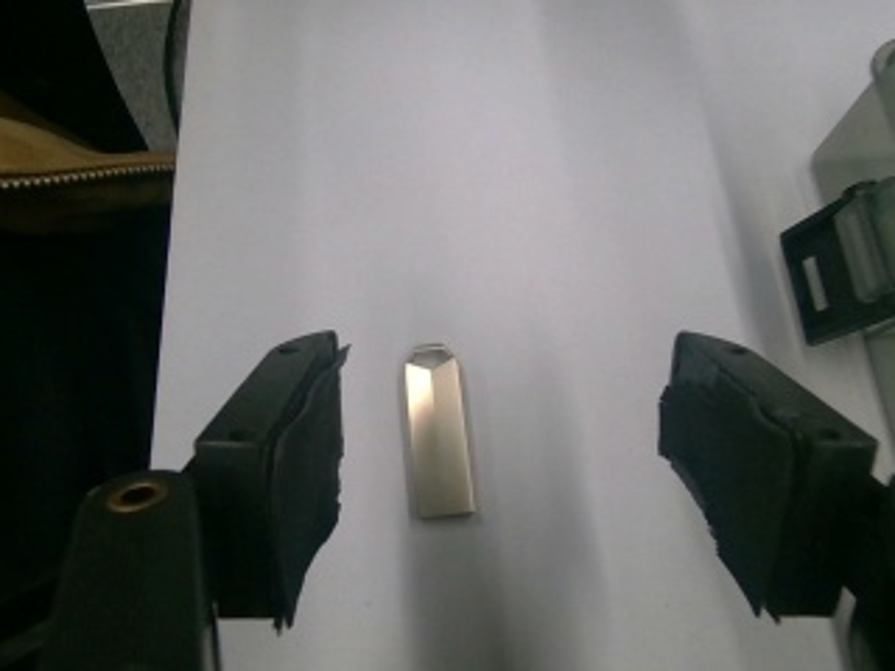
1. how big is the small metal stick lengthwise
about 0.038 m
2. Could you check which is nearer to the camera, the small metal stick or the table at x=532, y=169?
the small metal stick
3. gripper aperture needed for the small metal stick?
about 0.012 m
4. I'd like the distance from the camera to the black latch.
about 0.119 m
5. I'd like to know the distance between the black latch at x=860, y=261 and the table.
about 0.076 m
